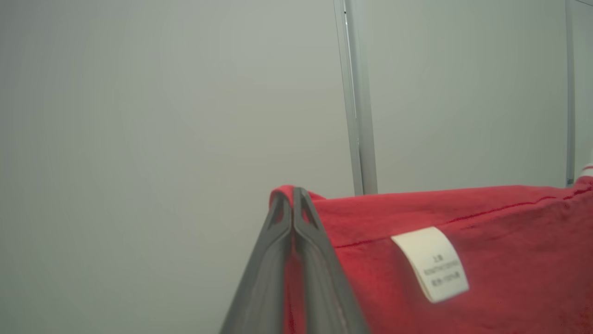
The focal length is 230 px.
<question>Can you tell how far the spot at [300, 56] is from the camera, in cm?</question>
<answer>Roughly 51.8 cm.</answer>
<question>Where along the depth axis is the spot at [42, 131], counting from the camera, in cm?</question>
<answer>Roughly 37.7 cm.</answer>
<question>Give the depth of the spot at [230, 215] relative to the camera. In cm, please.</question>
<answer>It's roughly 51.5 cm from the lens.</answer>
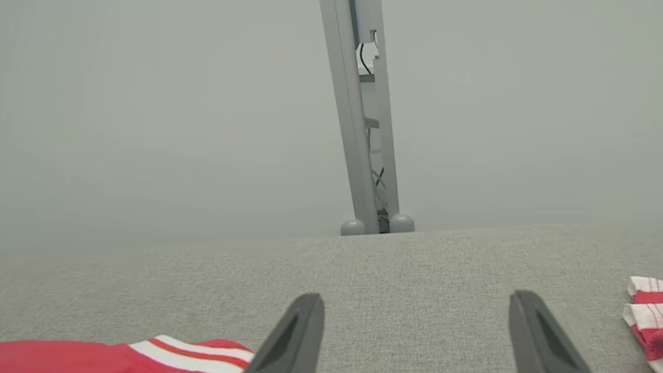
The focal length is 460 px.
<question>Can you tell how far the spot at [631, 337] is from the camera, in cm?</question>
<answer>Roughly 23.9 cm.</answer>
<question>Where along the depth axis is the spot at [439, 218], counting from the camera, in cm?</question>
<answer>Roughly 72.5 cm.</answer>
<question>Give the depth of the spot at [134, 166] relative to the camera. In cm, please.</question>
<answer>It's roughly 74.9 cm from the lens.</answer>
